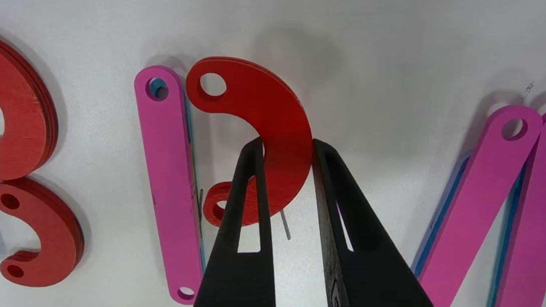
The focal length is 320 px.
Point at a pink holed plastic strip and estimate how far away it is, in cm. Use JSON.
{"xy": [162, 117], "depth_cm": 13.8}
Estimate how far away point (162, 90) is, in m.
0.141
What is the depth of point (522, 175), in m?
0.141
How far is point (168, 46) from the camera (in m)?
0.136
